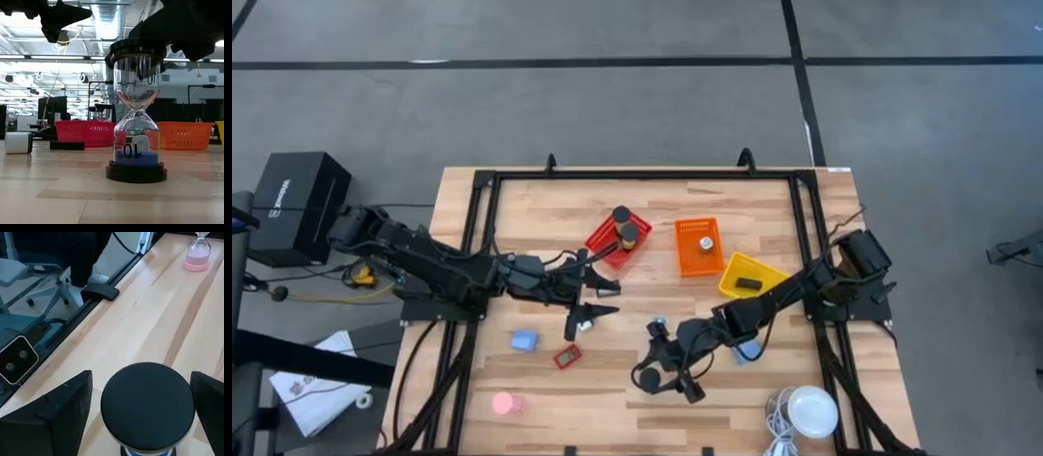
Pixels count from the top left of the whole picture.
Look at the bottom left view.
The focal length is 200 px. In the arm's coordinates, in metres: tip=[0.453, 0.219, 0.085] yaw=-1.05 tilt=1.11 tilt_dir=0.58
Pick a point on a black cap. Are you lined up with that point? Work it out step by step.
Black cap: at (148, 407)
Where the gripper would land if lowered straight down: (142, 379)
Error right in the picture ~ 0.002 m
Error up in the picture ~ -0.021 m
Picture right, in the arm's axes = (cos(yaw), sin(yaw)) = (cos(-1.05), sin(-1.05)) = (0.498, -0.867)
Picture up, in the arm's axes = (-sin(yaw), cos(yaw)) = (0.867, 0.498)
Move = error right * picture right + error up * picture up = 0.002 * (0.498, -0.867) + (-0.021) * (0.867, 0.498) = (-0.017, -0.012) m
Target = tip + move = (0.453, 0.219) + (-0.017, -0.012) = (0.436, 0.207) m
Length of the move = sqrt((-0.017)**2 + (-0.012)**2) = 0.021 m
Lined up (within 0.02 m)? 0.021 >= 0.02, so no
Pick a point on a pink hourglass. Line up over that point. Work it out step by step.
Pink hourglass: at (198, 252)
Where the gripper would land if lowered straight down: (142, 379)
Error right in the picture ~ 0.106 m
Error up in the picture ~ 0.277 m
Picture right, in the arm's axes = (cos(yaw), sin(yaw)) = (cos(-1.05), sin(-1.05)) = (0.498, -0.867)
Picture up, in the arm's axes = (-sin(yaw), cos(yaw)) = (0.867, 0.498)
Move = error right * picture right + error up * picture up = 0.106 * (0.498, -0.867) + 0.277 * (0.867, 0.498) = (0.293, 0.046) m
Target = tip + move = (0.453, 0.219) + (0.293, 0.046) = (0.746, 0.265) m
Length of the move = sqrt(0.293**2 + 0.046**2) = 0.297 m
Lined up before the move (within 0.02 m)? 0.297 >= 0.02, so no
